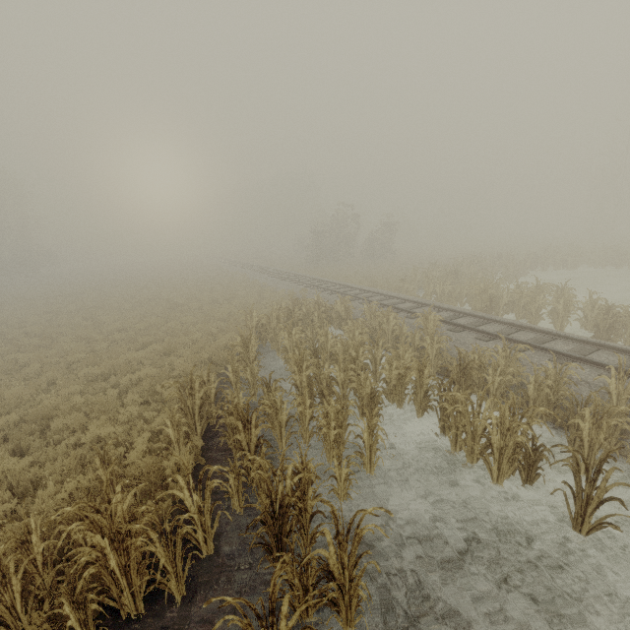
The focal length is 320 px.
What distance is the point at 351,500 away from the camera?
605 cm

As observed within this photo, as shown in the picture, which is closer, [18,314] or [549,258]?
[18,314]

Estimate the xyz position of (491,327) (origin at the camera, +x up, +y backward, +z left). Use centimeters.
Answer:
(-49, -1257, -705)

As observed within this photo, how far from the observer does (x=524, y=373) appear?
8.59m

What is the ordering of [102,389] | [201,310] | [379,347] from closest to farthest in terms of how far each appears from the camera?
[379,347] < [102,389] < [201,310]

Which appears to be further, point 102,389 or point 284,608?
point 102,389

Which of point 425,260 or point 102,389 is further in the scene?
point 425,260

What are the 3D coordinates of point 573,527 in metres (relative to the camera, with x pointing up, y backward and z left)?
(-3.43, -5.09, -4.18)

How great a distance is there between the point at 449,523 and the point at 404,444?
6.87 feet

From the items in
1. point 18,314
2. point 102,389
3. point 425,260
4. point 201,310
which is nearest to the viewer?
point 102,389

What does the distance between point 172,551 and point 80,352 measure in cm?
1248

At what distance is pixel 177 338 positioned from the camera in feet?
46.8

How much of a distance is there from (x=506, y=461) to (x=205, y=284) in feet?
100

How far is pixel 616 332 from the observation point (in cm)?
1227

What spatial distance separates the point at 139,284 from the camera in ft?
112

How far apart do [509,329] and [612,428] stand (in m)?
5.94

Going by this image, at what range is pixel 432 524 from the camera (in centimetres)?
551

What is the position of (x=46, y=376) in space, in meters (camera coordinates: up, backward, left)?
(-2.37, -12.12, 10.32)

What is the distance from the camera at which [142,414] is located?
356 inches

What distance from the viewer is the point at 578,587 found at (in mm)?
4484

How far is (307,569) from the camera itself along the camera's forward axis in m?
3.95
